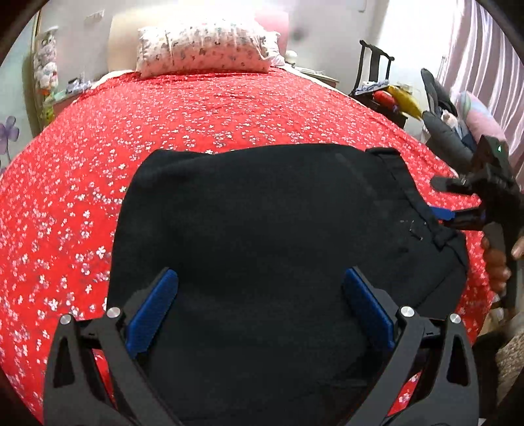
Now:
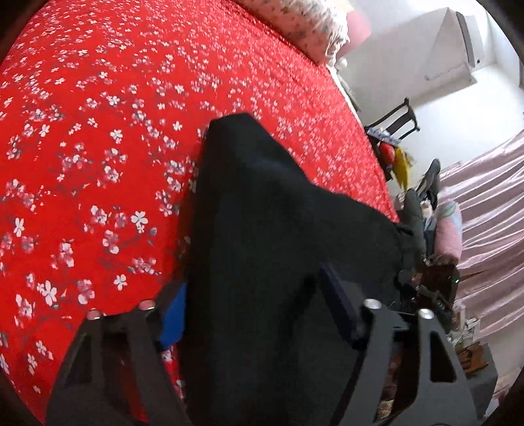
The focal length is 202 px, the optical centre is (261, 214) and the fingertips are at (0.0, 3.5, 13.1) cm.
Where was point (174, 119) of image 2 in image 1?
[120, 186]
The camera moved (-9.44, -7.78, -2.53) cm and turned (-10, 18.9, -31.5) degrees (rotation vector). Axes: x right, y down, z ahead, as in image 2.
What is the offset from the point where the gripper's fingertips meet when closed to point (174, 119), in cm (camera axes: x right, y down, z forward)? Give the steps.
In image 1: (120, 186)
Lens distortion: too large to triangulate
Depth ≈ 14.6 cm
Right of the camera ≈ -7.3 cm
Down from the camera ≈ -8.0 cm
From the fingertips = (right, down, depth) - fingertips = (-7.3, -8.0, 14.6) - (0.0, 3.5, 13.1) = (-7.3, -11.5, 1.5) cm
If I closed now, would that point be between the fingertips? no
